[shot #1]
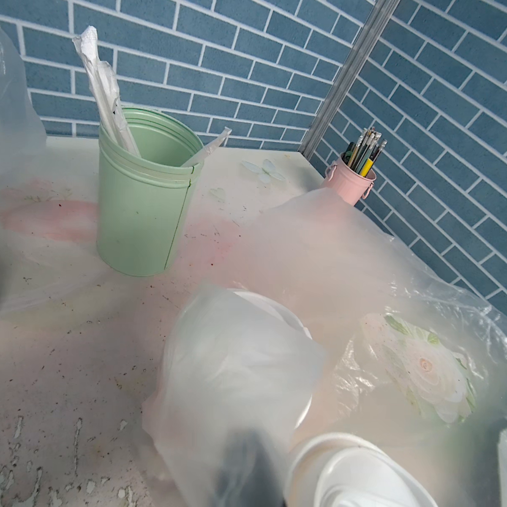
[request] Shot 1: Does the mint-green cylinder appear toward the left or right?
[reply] Left
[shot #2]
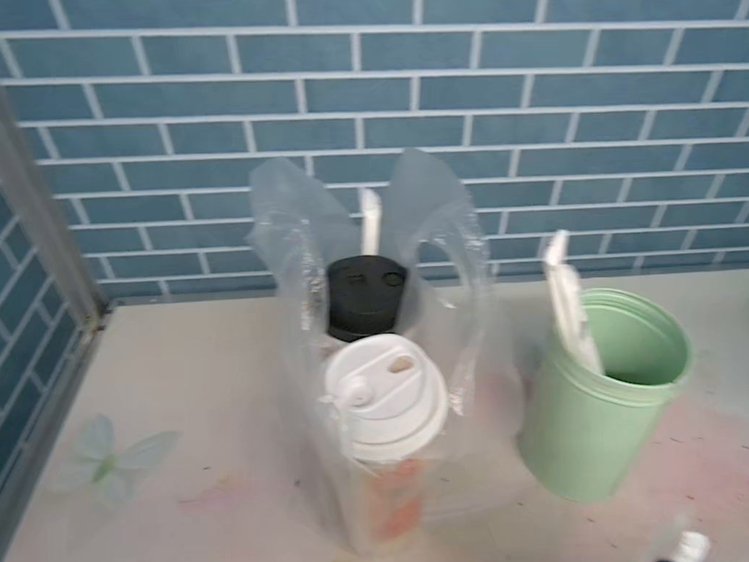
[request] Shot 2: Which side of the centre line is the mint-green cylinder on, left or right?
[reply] Right
